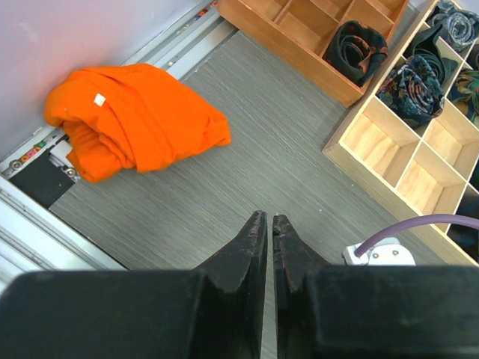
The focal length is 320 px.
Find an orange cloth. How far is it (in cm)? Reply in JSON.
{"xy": [132, 116], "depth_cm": 35.3}
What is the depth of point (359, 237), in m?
0.491
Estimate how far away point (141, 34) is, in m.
0.450
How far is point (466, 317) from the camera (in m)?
0.031
